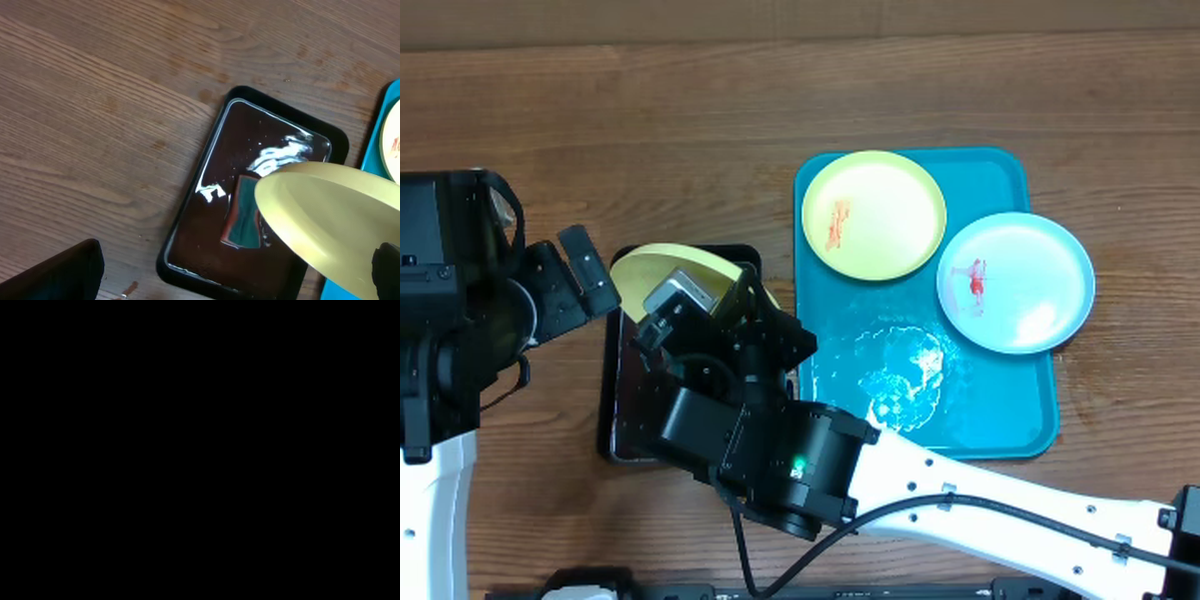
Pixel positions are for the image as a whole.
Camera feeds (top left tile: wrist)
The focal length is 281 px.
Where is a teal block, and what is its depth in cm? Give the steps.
Pixel: (242, 219)
Endpoints: (241, 175), (241, 247)
Span in pixels = 247 - 175 = 72 px
True span ≈ 10.1 cm
Depth = focal length * true span / span in pixels = 281 * 10.1 / 72 = 39.4 cm
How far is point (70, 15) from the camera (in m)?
0.38
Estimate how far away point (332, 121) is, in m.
0.44
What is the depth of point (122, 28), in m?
0.39
